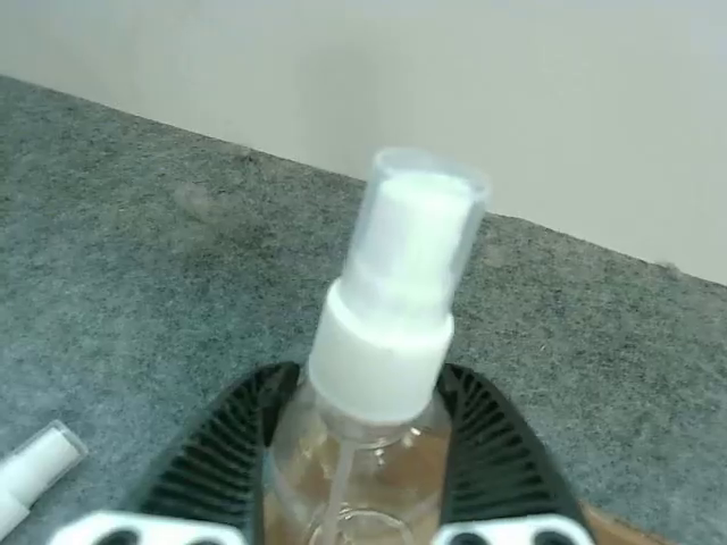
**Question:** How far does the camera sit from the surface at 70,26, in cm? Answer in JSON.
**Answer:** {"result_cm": 29.4}

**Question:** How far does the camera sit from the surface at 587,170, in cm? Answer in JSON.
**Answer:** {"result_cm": 24.0}

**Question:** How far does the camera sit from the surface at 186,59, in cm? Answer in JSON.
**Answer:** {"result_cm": 28.0}

